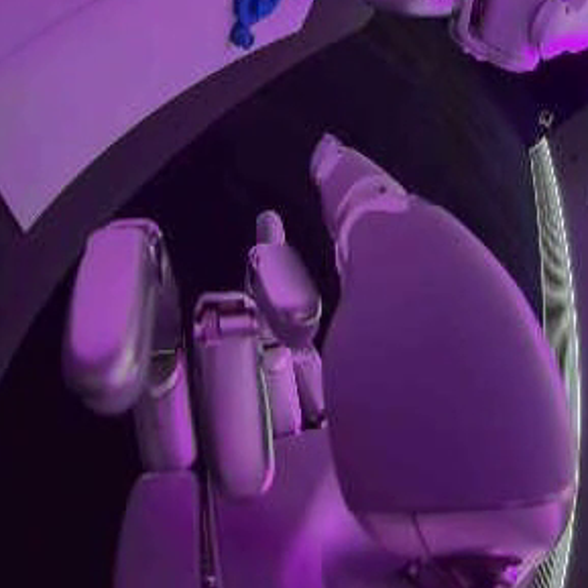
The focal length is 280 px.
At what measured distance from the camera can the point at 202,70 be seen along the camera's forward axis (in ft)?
0.772

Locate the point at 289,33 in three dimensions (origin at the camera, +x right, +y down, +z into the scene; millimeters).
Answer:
(-18, -298, 327)

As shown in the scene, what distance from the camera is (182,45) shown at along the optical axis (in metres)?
0.186

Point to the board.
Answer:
(49, 64)

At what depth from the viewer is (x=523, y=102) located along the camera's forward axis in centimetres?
173.9

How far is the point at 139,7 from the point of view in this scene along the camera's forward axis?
0.124 metres

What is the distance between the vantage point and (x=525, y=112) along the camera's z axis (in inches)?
70.21

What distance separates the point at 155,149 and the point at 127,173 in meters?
0.041

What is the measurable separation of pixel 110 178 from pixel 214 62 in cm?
13.9

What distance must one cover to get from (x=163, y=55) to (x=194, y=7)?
0.039 metres

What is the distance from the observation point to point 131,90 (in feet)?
0.570

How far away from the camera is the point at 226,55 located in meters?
0.252

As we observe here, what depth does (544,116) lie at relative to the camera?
1.674 m

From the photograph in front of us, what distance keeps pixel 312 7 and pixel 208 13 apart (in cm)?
23.1

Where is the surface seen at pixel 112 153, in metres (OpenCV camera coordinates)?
(-0.169, -0.096, 0.212)
